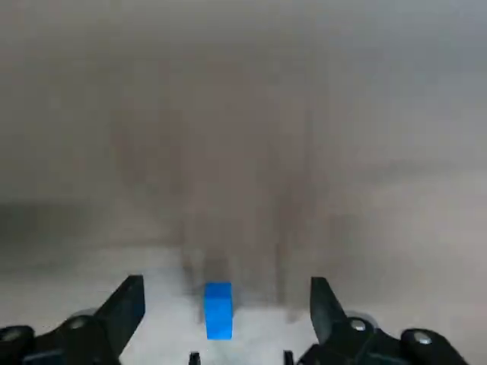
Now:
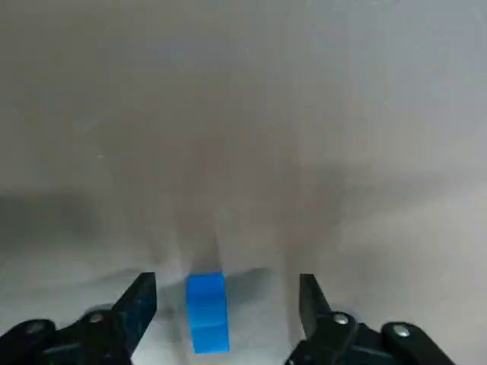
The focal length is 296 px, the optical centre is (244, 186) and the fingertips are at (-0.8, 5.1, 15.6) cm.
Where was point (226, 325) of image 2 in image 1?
[233, 320]
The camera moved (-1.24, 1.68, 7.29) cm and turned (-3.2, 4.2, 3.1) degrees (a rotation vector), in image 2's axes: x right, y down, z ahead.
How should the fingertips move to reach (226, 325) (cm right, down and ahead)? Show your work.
Same point in image 1: (233, 320)
Lens distortion: small
Corrected for the turn = (233, 320) rotated by (3.2, -4.2, -3.1) degrees = (218, 302)
Shift in y = 302 - 325 = -23 px
Pixels from centre = 302 - 186 = 116 px
Depth = (focal length * move down - pixels from centre * move ahead) / shift = (296 * 1.68 - 116 * 7.29) / (-23) = (497.28 - 845.64) / (-23) = -348.36 / (-23) = 15.1 cm
Right of the camera = (x - centre x) * depth / focal length = (226 - 244) * 15.1 / 296 = -0.9 cm
Down from the camera = (y - centre y) * depth / focal length = (325 - 186) * 15.1 / 296 = 7.1 cm
From the fingertips = (right, down, depth) - fingertips = (-0.9, 7.1, 15.1) - (-0.8, 5.1, 15.6) = (-0.1, 2.0, -0.5) cm
Between the fingers? no
